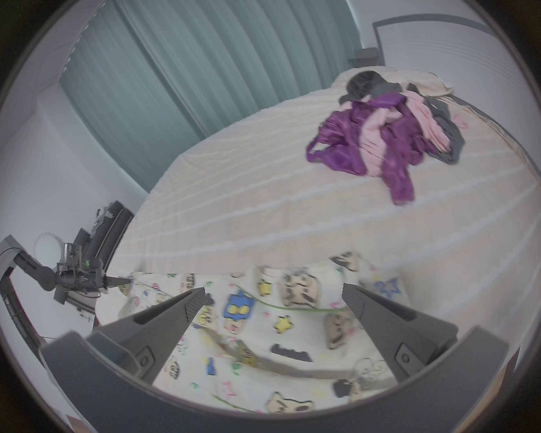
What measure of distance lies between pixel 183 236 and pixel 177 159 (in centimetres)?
120.7

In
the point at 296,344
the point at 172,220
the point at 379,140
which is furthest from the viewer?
the point at 172,220

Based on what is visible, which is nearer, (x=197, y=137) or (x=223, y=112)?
(x=223, y=112)

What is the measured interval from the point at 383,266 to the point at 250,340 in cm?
19.5

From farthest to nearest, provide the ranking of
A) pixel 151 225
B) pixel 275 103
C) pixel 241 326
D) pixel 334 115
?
1. pixel 275 103
2. pixel 151 225
3. pixel 334 115
4. pixel 241 326

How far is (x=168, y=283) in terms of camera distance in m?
0.254

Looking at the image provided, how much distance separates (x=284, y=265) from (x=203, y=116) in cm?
162.1

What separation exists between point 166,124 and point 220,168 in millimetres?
1442

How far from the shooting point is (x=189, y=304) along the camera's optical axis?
0.069 metres

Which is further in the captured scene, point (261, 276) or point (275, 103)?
point (275, 103)

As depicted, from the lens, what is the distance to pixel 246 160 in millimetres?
466

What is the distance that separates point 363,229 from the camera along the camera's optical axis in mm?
186

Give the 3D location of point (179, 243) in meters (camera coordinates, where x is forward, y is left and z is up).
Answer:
(0.346, 0.237, -0.070)

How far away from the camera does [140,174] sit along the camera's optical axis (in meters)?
1.712

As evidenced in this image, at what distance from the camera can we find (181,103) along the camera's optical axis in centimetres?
107.5

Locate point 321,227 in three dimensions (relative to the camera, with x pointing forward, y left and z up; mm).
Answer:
(216, -80, -16)

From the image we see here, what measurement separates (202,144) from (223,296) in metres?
1.200

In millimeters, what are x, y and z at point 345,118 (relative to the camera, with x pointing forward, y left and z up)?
(285, -182, 235)

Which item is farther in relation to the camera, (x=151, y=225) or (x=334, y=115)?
(x=151, y=225)

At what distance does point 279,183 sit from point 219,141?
714 millimetres

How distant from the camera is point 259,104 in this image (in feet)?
3.728

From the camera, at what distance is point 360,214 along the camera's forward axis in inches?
7.91

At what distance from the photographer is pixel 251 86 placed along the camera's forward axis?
1009 mm
